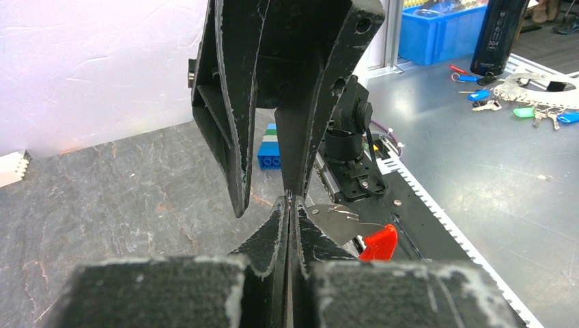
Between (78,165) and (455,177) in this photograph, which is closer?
(455,177)

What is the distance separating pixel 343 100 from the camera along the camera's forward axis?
0.405m

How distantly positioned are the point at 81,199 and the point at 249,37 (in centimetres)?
54.7

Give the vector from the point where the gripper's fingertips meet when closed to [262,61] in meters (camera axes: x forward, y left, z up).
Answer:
(0.018, 0.016, 0.078)

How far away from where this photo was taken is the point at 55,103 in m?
0.624

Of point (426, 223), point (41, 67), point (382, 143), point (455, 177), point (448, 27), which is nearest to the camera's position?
point (426, 223)

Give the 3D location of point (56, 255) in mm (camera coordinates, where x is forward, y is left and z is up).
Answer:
(434, 353, -135)

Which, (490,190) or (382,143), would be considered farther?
(382,143)

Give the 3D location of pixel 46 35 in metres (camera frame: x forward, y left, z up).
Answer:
(0.548, 0.464, 0.242)

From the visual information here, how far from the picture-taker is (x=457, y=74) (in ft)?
2.232

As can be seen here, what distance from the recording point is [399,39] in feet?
2.472

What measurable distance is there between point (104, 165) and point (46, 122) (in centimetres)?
19.3

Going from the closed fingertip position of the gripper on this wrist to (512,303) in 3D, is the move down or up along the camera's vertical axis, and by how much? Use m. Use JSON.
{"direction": "down", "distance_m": 0.128}

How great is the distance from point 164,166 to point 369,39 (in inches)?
20.12

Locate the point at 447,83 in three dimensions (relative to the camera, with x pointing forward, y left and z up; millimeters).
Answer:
(663, -347, 185)

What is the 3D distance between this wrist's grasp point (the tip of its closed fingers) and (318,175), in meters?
0.350

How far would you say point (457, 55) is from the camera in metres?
0.739

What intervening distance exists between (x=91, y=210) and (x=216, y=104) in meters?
0.458

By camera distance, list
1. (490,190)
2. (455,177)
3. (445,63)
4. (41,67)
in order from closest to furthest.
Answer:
(490,190), (455,177), (41,67), (445,63)

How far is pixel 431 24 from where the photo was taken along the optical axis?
663mm

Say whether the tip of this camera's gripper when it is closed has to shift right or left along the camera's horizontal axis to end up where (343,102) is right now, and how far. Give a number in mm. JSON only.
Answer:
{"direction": "right", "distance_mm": 70}

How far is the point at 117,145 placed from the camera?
0.642 metres

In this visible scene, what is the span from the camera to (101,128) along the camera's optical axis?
0.680 m

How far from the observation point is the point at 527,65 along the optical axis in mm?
685

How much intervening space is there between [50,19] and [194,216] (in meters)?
0.457

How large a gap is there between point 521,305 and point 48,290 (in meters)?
0.575
